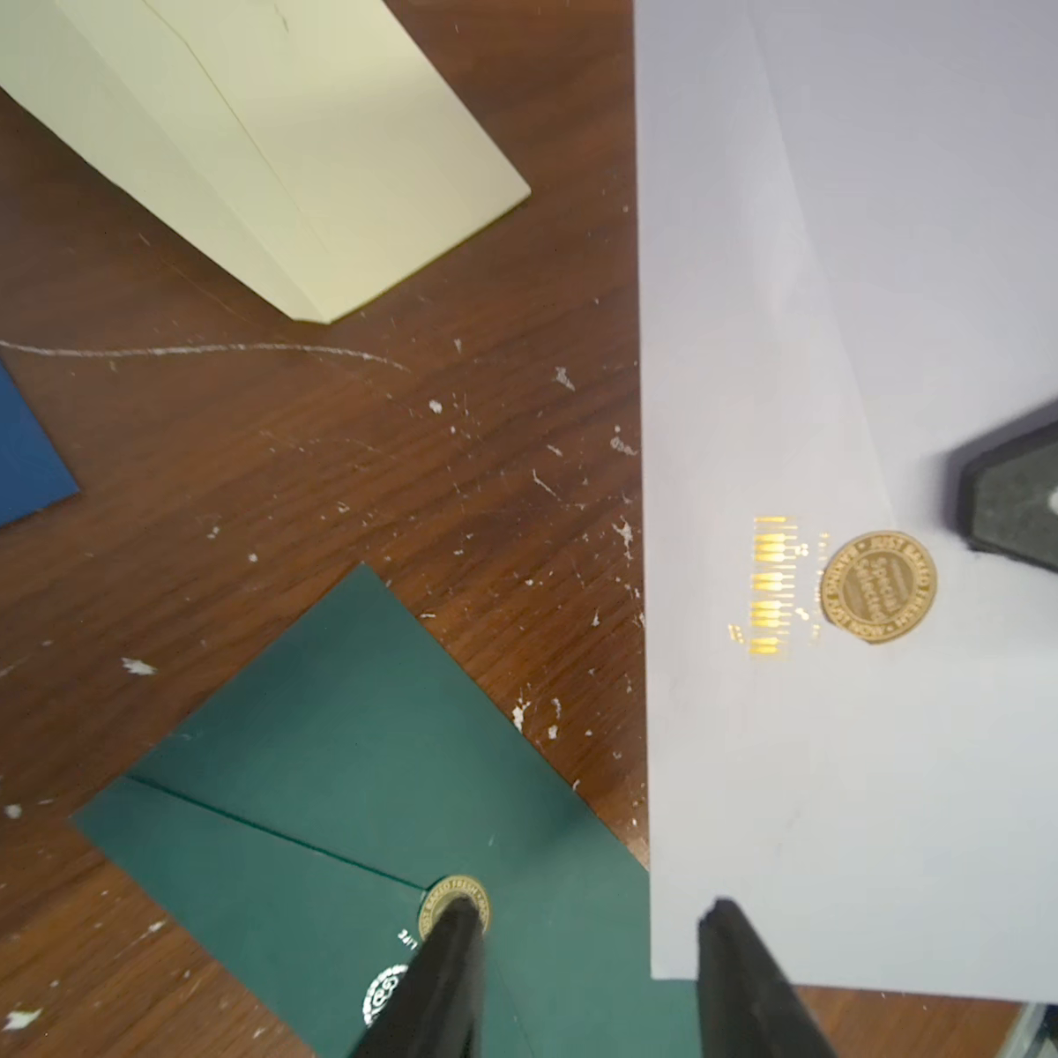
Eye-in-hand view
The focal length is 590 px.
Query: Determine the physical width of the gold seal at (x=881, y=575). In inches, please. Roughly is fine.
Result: approx. 1 in
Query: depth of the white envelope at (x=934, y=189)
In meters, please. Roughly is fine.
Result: approx. 0.10 m
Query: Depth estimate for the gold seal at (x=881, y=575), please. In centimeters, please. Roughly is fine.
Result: approx. 13 cm
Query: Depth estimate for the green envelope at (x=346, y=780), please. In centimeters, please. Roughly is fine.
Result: approx. 20 cm
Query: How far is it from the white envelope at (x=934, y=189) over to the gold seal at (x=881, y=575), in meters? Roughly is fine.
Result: approx. 0.07 m
